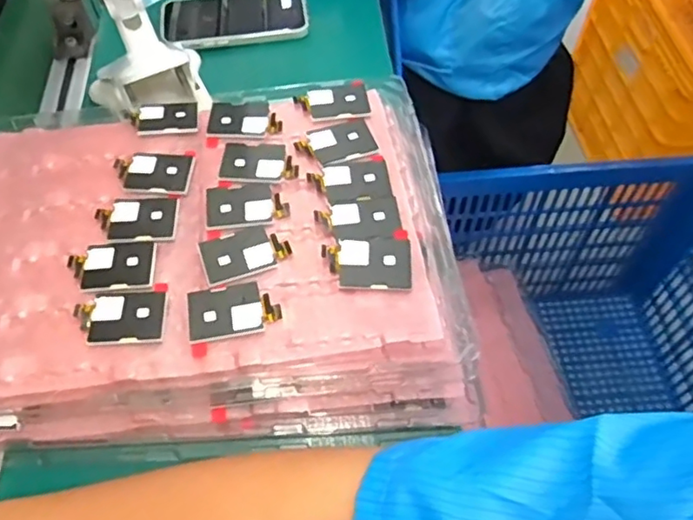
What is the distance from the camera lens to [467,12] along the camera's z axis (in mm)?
836

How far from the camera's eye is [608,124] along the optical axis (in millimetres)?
1419

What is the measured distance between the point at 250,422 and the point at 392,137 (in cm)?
23.5

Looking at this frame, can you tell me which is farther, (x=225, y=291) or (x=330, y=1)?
(x=330, y=1)

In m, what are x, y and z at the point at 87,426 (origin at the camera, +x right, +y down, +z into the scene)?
(-0.163, 0.105, 0.369)

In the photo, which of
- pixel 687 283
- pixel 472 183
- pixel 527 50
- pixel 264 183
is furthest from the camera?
pixel 687 283

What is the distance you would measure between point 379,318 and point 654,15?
1.141 metres

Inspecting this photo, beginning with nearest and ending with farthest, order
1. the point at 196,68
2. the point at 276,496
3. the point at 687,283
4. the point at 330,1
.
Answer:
1. the point at 276,496
2. the point at 196,68
3. the point at 330,1
4. the point at 687,283

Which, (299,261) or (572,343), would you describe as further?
(572,343)

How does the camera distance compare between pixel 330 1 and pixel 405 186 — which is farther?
pixel 330 1

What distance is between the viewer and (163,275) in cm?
38.8

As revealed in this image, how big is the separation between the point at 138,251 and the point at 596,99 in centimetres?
134.0

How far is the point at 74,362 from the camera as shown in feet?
1.169

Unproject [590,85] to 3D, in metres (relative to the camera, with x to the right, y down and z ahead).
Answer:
(0.577, -0.414, 1.477)

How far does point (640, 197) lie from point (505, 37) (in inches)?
15.43

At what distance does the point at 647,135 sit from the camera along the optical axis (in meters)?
1.260

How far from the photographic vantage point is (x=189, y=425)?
37.7 cm

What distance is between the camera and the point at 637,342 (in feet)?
4.166

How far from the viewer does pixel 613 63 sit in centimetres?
137.9

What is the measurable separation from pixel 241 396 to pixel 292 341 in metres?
0.049

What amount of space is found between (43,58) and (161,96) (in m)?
0.168

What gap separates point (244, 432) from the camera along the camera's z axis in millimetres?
382

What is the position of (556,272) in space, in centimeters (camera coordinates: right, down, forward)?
(41.7, 2.5, 123.9)
